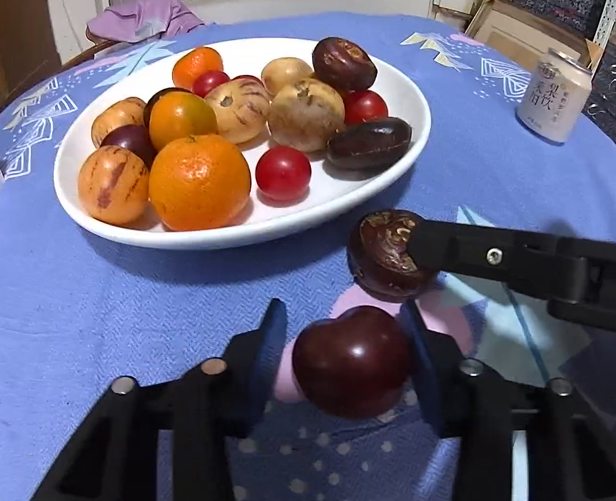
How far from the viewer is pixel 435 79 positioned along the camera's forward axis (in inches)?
11.31

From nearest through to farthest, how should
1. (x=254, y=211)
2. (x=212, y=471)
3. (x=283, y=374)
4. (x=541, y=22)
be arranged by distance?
(x=212, y=471) < (x=283, y=374) < (x=254, y=211) < (x=541, y=22)

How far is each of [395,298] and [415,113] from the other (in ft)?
0.394

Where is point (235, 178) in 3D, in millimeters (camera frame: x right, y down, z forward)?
(-31, -30, 128)

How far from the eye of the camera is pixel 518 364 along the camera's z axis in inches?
4.52

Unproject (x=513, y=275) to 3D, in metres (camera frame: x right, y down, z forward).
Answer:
(0.061, 0.008, 0.080)

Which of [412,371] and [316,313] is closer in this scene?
[412,371]

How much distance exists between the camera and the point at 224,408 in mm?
70

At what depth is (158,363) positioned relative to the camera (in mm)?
117

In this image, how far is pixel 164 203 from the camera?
0.118m

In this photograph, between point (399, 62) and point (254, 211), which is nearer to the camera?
point (254, 211)

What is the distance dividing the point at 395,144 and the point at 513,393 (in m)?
0.122

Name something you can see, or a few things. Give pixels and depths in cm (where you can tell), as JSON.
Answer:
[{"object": "blue tablecloth", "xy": [67, 329]}, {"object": "dark red plum", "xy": [353, 362], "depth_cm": 9.1}, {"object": "white plate", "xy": [333, 195]}]

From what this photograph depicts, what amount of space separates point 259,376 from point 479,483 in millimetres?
66

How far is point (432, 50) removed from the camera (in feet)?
1.093

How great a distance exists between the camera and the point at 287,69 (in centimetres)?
20.9

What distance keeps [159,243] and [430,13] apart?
1572 millimetres

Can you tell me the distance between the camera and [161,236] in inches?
4.25
